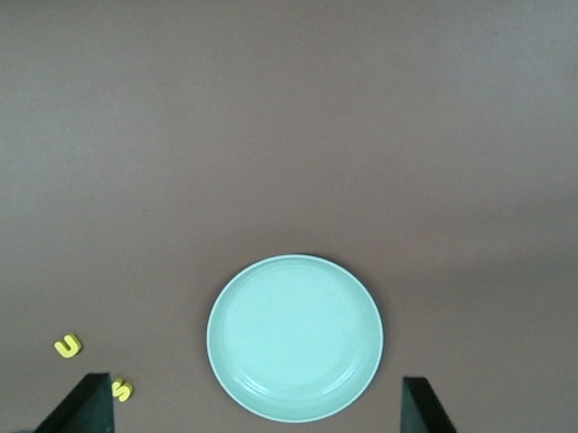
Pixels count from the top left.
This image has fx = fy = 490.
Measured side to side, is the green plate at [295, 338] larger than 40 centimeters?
No
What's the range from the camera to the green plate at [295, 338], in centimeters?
Around 57 centimeters
